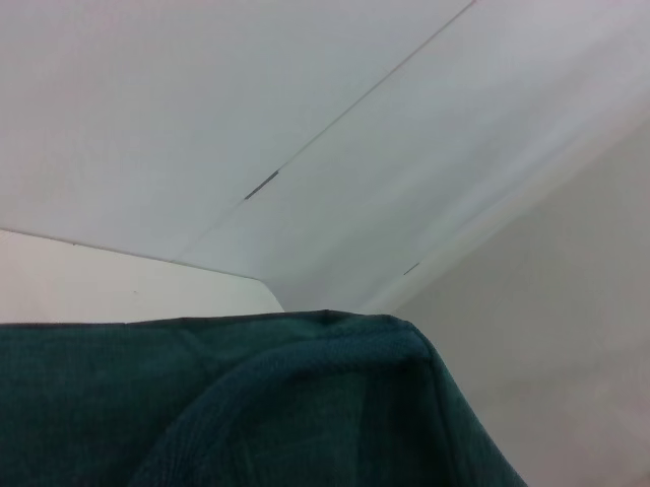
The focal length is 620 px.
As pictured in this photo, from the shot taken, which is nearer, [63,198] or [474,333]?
[63,198]

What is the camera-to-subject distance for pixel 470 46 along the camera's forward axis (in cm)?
61.5

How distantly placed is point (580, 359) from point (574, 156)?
1.746 feet

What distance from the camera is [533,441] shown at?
1580 mm

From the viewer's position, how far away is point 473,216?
4.188ft

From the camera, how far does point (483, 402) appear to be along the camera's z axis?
1620mm

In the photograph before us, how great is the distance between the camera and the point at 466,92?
27.83 inches

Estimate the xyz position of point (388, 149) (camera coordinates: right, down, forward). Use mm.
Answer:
(80, -112, 715)

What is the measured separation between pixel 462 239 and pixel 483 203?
0.21 m

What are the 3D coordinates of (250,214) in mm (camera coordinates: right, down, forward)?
(-72, -33, 649)

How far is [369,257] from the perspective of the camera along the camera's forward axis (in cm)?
106.3

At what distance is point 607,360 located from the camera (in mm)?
1542

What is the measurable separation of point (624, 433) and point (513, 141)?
939 millimetres

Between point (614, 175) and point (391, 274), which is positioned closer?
point (391, 274)

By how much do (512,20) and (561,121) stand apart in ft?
1.52

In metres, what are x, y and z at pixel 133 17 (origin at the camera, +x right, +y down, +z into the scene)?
(-0.104, -0.129, 0.352)

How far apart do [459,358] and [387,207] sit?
881 millimetres

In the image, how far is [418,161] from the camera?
31.69 inches

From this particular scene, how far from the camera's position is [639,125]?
1.52 m

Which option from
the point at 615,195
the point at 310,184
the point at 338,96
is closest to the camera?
the point at 338,96

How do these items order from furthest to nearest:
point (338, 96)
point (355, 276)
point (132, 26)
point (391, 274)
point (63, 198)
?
point (391, 274) > point (355, 276) > point (338, 96) > point (63, 198) > point (132, 26)

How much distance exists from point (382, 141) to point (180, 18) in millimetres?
351

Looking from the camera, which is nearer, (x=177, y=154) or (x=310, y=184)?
(x=177, y=154)
